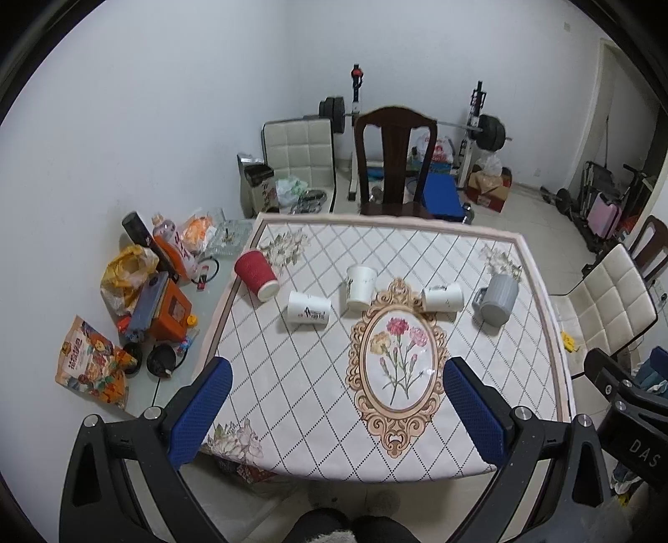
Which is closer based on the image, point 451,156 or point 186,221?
point 186,221

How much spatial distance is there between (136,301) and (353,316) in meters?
0.546

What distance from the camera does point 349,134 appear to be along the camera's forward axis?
207.7 centimetres

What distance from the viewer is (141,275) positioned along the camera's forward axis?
507mm

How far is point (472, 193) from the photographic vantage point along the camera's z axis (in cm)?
198.2

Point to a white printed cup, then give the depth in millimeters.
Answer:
(307, 308), 527 millimeters

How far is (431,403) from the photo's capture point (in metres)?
0.443

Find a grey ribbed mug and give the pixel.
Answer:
(496,299)

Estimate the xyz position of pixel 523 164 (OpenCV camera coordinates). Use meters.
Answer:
(2.018, -1.268, 1.974)

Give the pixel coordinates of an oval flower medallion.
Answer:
(398, 355)

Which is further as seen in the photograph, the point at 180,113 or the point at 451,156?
the point at 451,156

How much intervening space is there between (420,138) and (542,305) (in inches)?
73.44

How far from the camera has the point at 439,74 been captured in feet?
4.824

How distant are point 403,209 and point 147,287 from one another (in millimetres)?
1274

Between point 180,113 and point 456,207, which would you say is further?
point 456,207

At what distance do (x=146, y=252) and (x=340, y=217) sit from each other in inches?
22.58

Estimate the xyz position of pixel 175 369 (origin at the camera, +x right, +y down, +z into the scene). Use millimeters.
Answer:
(-385, 208, 508)

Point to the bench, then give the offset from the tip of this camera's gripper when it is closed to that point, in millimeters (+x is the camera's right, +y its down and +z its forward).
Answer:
[292, 401], offset (-85, 199, 333)

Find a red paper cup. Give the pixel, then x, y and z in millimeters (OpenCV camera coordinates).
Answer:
(256, 275), at (-184, -17, 577)

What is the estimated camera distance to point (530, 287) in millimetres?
592

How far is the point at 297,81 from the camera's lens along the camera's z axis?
1628mm

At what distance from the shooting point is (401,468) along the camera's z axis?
1.208ft
